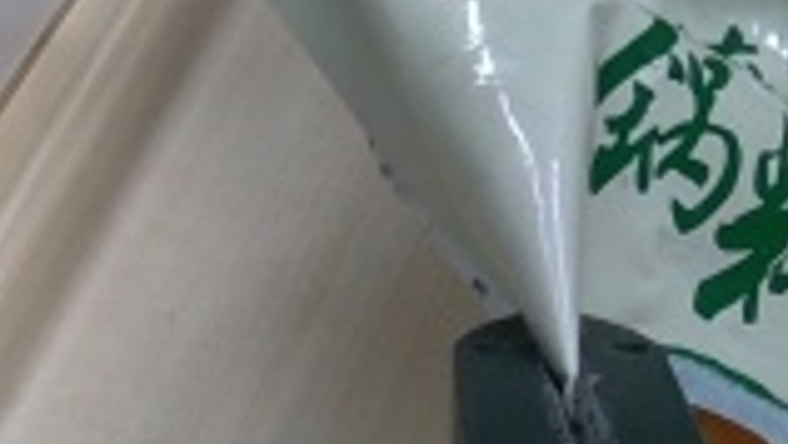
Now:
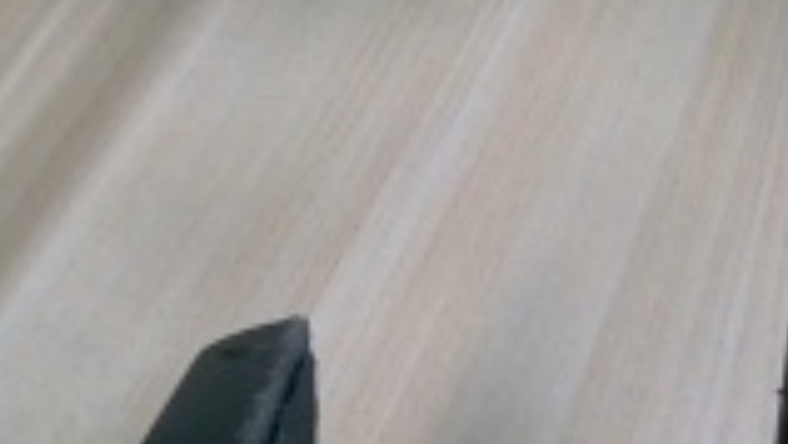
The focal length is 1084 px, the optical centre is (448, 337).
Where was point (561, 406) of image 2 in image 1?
hidden
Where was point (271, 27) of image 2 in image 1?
[241, 117]
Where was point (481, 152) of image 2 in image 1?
hidden
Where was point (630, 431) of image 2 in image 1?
out of view
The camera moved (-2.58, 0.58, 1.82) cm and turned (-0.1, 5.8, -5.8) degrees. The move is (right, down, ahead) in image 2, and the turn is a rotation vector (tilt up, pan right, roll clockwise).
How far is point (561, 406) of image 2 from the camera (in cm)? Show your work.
Match in image 1: hidden, so can't triangulate
Depth by eye ≈ 16.5 cm
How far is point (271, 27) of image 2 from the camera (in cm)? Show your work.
Match in image 1: (241, 117)
Lens distortion: small
With the camera's turn undone = (241, 117) rotated by (0.1, -5.8, 5.8) degrees = (149, 84)
Parallax in x = 149 - 271 = -122 px
Pixels from centre = 149 - 448 = -299 px
Depth = (focal length · move right - pixels from centre · move ahead) / parallax = (1084 · (-2.58) - (-299) · 1.82) / (-122) = (-2796.72 - (-544.18)) / (-122) = -2252.54 / (-122) = 18.5 cm
